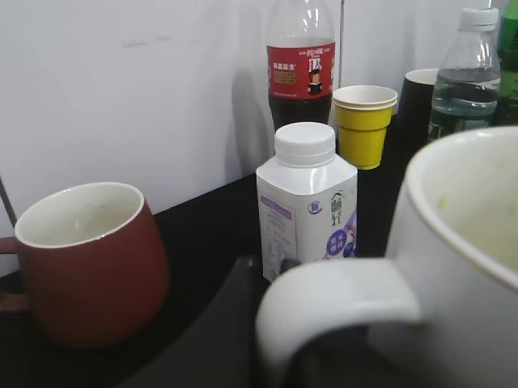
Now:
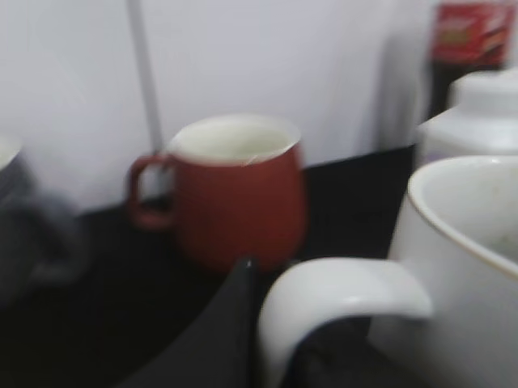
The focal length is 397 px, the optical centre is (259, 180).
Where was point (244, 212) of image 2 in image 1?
[96, 288]
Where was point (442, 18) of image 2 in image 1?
[273, 60]
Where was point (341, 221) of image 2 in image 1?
[209, 258]
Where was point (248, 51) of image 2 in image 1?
[96, 106]
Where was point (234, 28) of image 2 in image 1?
[76, 87]
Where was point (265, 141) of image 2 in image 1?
[119, 202]
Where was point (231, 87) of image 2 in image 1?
[85, 143]
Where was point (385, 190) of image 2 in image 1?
[252, 216]
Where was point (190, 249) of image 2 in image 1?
[50, 329]
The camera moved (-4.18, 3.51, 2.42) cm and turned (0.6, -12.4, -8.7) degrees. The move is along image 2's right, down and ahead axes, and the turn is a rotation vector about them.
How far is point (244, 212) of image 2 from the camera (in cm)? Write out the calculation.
In image 1: (96, 288)
Lens distortion: small
Corrected for the turn = (96, 288) rotated by (-0.6, 12.4, 8.7) degrees = (175, 267)
Disparity in x = 175 - 244 = -69 px
Pixels from centre = 175 - 259 = -84 px
Depth = (focal length × move right - pixels from centre × move ahead) / disparity = (397 × (-4.18) - (-84) × 2.42) / (-69) = (-1659.46 - (-203.28)) / (-69) = -1456.18 / (-69) = 21.1 cm
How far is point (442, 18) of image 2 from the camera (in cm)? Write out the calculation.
In image 1: (273, 60)
Lens distortion: small
Corrected for the turn = (273, 60) rotated by (-0.6, 12.4, 8.7) degrees = (379, 70)
Disparity in x = 379 - 442 = -63 px
Pixels from centre = 379 - 259 = 120 px
Depth = (focal length × move right - pixels from centre × move ahead) / disparity = (397 × (-4.18) - 120 × 2.42) / (-63) = (-1659.46 - 290.4) / (-63) = -1949.86 / (-63) = 31.0 cm
